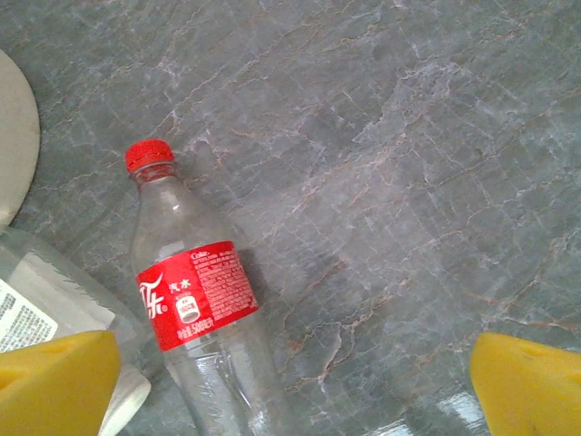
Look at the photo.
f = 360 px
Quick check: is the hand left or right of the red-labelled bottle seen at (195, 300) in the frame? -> right
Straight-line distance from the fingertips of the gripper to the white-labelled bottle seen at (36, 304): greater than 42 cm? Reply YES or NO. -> NO
